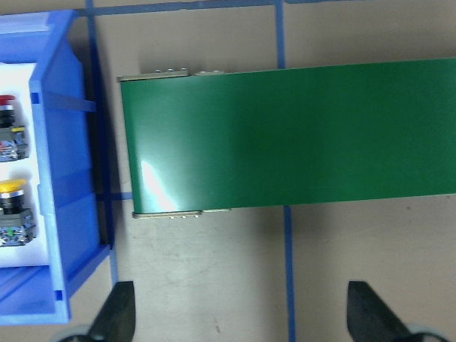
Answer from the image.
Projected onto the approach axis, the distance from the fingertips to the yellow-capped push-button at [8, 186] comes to 0.249 m.
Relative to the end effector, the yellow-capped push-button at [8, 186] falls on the left.
